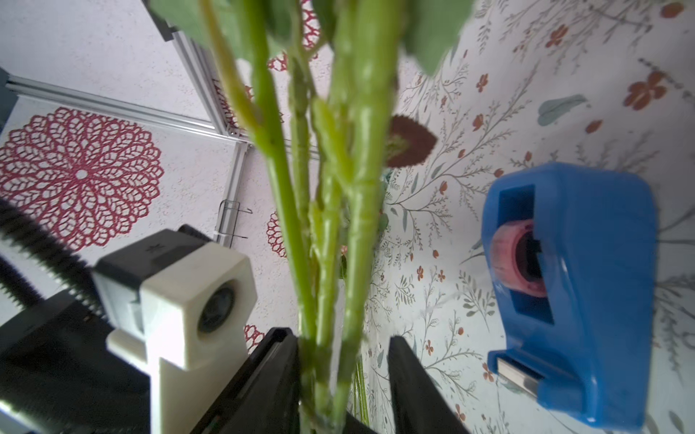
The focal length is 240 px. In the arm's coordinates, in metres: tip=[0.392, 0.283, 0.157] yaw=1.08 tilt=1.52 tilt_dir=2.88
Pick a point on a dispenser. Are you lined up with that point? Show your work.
Dispenser: pixel (586, 301)
Where the gripper would land if lowered straight down: (346, 350)
Gap right in the image ≈ 0.028 m
Gap up in the image ≈ 0.020 m
Image right, in the arm's axes = (cos(yaw), sin(yaw)) = (cos(1.08), sin(1.08)) = (0.471, 0.882)
Image up, in the arm's axes = (-sin(yaw), cos(yaw)) = (-0.882, 0.471)
Move = gap right × image right + gap up × image up = 0.028 × (0.471, 0.882) + 0.020 × (-0.882, 0.471) = (-0.004, 0.034) m
Goal = tip + move = (0.392, 0.283) + (-0.004, 0.034) = (0.388, 0.317) m
Length of the move = √((-0.004)² + 0.034²) = 0.034 m
Lined up (within 0.02 m)? 0.034 ≥ 0.02, so no
